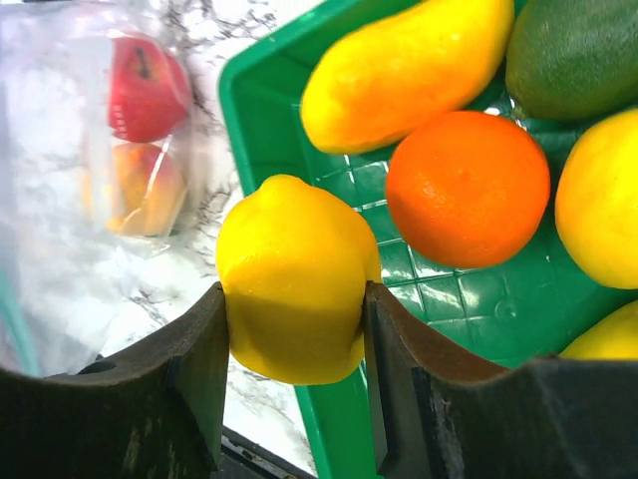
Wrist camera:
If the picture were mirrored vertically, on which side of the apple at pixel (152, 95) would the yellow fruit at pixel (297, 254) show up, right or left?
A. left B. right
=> B.
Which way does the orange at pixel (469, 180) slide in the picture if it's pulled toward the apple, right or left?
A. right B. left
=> B.
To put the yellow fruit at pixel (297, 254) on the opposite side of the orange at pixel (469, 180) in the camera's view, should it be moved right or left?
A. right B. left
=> A.
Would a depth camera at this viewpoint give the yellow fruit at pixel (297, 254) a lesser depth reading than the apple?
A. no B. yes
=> B.
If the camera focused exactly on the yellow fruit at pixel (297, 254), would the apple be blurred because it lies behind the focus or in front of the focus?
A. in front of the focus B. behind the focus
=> B.
